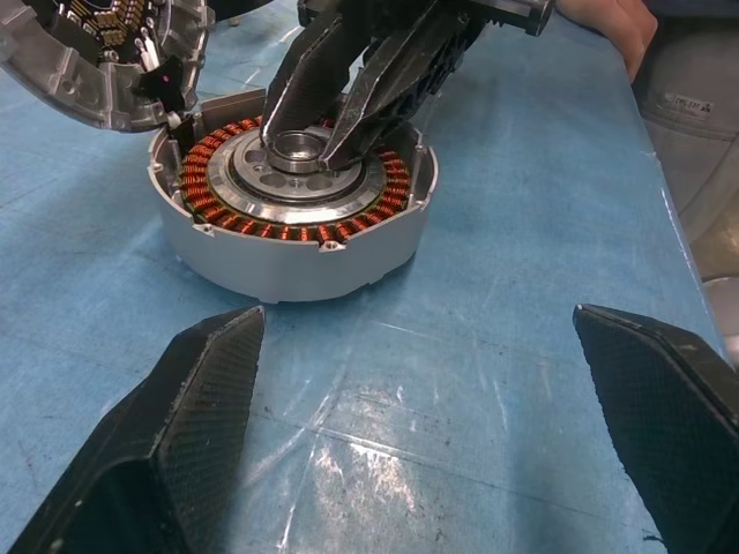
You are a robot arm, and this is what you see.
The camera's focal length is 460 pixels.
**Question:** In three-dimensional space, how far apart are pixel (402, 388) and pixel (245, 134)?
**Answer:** 4.1in

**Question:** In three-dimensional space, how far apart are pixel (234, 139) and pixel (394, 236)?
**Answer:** 2.7in

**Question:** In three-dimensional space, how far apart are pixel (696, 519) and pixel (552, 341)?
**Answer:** 3.8in

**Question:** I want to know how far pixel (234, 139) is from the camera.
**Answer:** 6.3in

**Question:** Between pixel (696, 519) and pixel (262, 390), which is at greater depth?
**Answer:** pixel (262, 390)

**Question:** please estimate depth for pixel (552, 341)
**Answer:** 6.1in

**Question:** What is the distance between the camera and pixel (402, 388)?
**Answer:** 5.4in

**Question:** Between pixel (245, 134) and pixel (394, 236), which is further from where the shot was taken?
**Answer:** pixel (245, 134)

